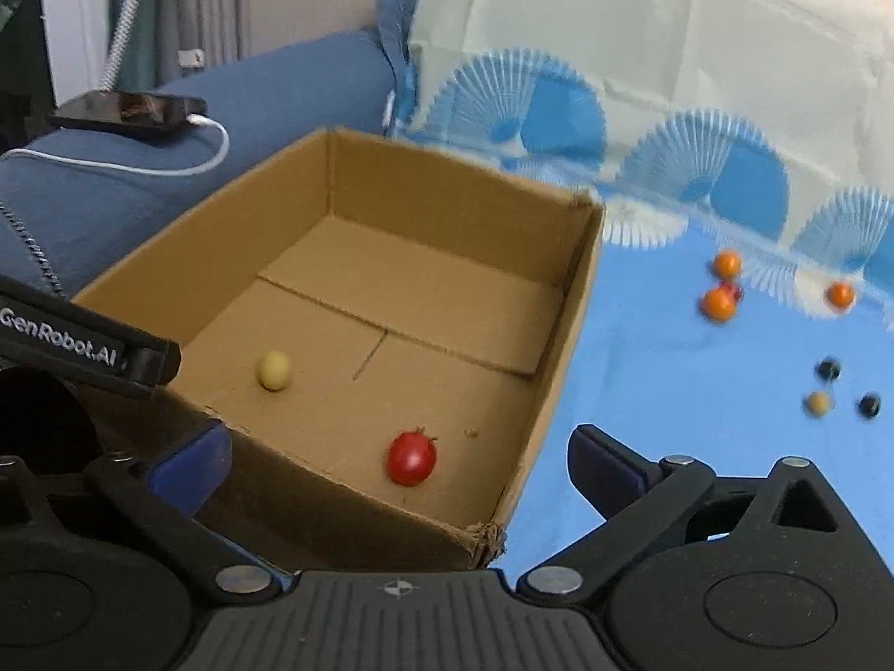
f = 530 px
the cardboard box or the red tomato at (410, 462) nearer to camera
The red tomato
distance the cardboard box at (422, 286) and the blue cloth at (85, 218)
Roughly is fine.
30 cm
I need the width of the red tomato at (410, 462). Roughly is fine.
3 cm
